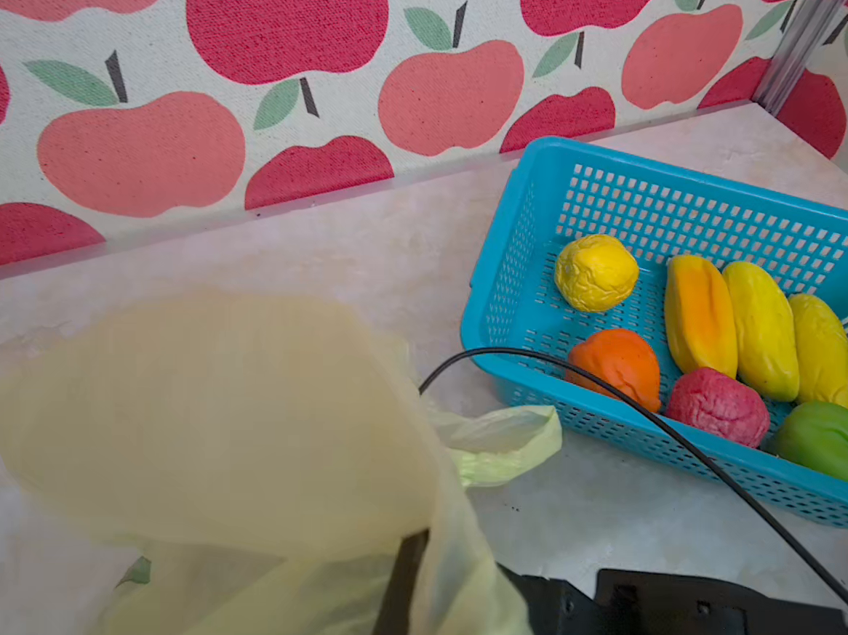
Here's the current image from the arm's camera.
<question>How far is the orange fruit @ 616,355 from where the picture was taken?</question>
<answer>38.0 centimetres.</answer>
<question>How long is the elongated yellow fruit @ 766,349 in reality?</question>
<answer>11.6 centimetres.</answer>
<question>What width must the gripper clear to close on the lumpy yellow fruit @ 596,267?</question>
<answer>6.9 centimetres.</answer>
